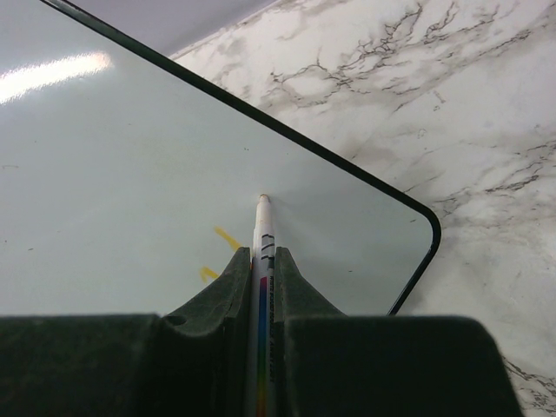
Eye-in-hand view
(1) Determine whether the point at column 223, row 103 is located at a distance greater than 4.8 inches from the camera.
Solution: yes
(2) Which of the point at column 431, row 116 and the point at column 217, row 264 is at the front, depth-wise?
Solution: The point at column 217, row 264 is nearer the lens.
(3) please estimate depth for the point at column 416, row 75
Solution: Estimated at 10.6 inches.
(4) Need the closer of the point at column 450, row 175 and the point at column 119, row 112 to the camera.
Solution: It looks like the point at column 119, row 112 is nearer.
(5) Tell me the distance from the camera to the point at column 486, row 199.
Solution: 9.1 inches.
